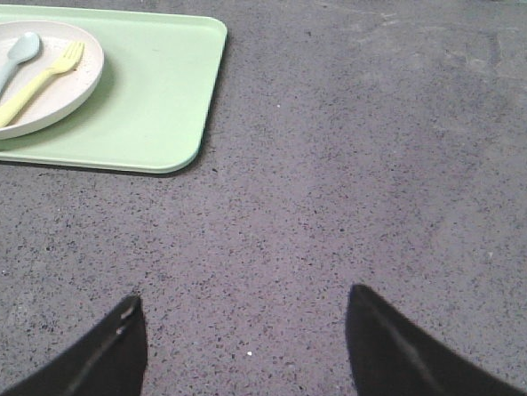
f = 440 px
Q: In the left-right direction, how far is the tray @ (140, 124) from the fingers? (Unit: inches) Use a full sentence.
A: Measured sideways from the fingers, the position of the tray @ (140, 124) is 4.2 inches to the left.
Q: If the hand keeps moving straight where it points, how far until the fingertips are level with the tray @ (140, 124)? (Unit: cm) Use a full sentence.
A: The gripper's remaining advance to be level with the tray @ (140, 124) is 33.6 centimeters.
